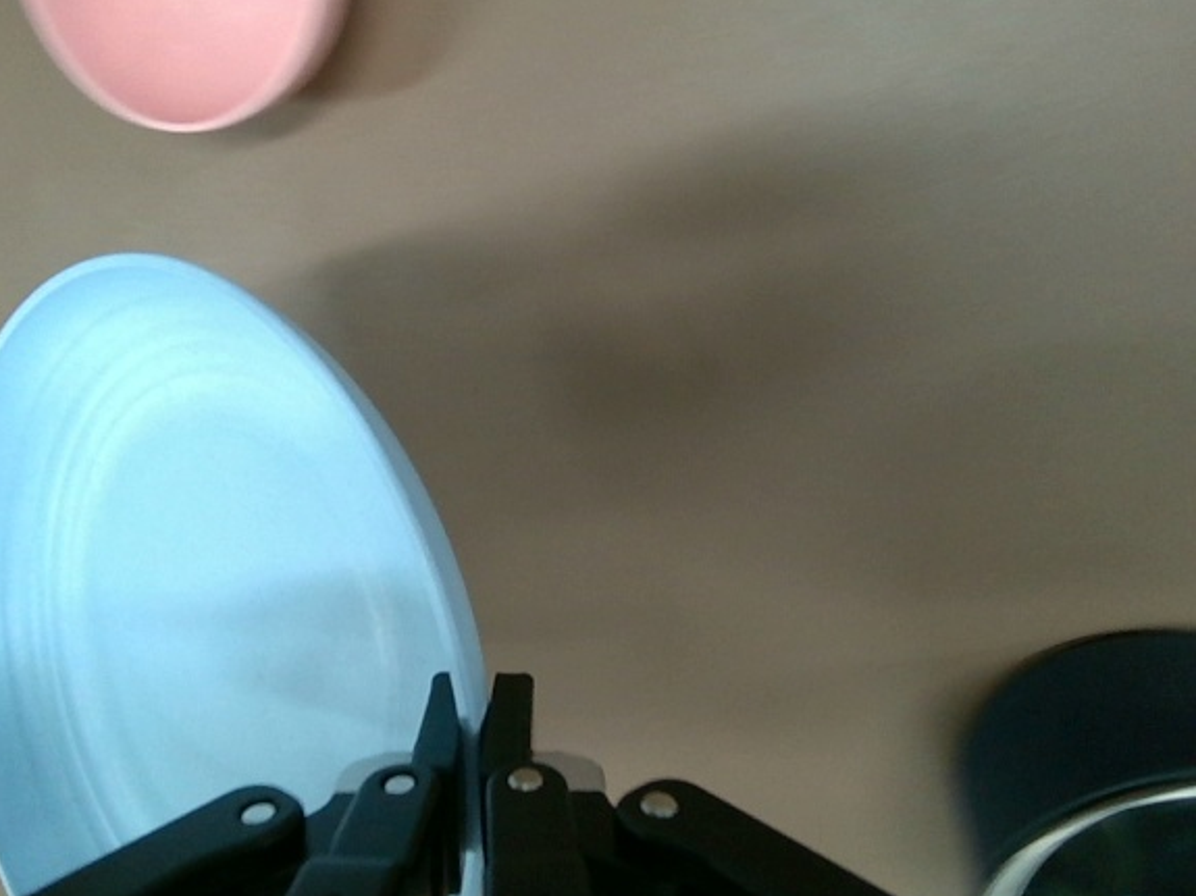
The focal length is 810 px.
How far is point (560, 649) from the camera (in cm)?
41.0
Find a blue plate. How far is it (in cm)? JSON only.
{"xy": [204, 597], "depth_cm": 22.1}
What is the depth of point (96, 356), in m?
0.21
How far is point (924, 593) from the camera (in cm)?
34.1
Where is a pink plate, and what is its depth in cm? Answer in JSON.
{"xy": [186, 25], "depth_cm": 34.8}
